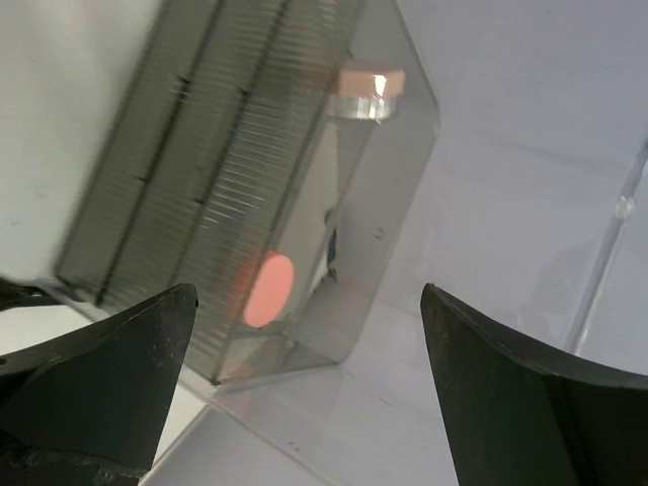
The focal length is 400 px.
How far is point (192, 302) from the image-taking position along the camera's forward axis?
0.150 m

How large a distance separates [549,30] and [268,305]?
0.357m

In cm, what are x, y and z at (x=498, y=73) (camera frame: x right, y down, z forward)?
(17.7, -17.9, 40.0)

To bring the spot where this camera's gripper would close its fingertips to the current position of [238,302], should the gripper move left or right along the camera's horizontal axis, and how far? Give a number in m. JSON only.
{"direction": "left", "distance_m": 0.038}

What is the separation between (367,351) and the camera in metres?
0.558

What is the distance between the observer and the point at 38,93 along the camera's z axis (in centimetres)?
23.1

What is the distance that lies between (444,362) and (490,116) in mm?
362

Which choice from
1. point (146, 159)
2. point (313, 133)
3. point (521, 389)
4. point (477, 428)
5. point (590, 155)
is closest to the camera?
point (521, 389)

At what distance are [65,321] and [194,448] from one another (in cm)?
29.8

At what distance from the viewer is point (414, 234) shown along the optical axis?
0.458 meters

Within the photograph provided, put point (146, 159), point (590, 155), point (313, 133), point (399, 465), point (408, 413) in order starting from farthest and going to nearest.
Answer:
point (408, 413) > point (399, 465) > point (590, 155) > point (146, 159) > point (313, 133)

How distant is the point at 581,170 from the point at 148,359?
1.400 feet

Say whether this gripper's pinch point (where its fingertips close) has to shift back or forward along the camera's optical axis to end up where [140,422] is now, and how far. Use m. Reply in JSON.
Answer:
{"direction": "back", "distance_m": 0.042}

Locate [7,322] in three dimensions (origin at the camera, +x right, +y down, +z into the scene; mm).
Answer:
(-208, 48, 257)

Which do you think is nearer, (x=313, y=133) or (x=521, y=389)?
(x=521, y=389)

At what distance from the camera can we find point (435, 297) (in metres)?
0.134

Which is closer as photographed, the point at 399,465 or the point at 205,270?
the point at 205,270

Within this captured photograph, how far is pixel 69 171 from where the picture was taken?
10.22 inches

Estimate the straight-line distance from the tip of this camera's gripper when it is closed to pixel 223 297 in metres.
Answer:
0.077

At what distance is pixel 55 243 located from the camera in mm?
267

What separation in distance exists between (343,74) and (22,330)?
0.269 metres

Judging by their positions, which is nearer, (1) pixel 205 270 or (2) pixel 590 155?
(1) pixel 205 270

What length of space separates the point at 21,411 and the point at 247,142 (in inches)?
7.00

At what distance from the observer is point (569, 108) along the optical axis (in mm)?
379

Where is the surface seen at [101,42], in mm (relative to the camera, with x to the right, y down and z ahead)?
(-142, -132, 251)

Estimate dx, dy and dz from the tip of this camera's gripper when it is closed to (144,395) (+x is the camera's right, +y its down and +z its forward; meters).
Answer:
(-0.043, 0.024, -0.041)

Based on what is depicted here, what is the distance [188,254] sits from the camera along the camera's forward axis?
0.730 ft
